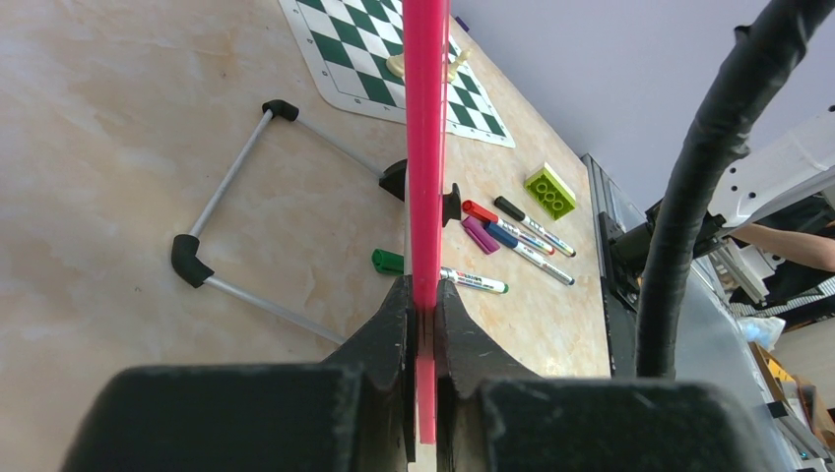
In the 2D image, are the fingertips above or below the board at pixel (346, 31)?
below
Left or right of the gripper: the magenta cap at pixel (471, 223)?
right
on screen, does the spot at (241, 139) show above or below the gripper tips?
above
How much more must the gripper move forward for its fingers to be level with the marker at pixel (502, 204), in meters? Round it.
about 0.24 meters
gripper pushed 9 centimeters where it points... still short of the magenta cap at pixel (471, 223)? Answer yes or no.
yes
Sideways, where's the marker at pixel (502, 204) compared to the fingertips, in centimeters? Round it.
8 centimeters to the right
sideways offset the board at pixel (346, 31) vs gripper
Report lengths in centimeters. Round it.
8 centimeters to the left
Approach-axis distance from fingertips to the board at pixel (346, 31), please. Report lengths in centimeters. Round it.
about 35 centimeters
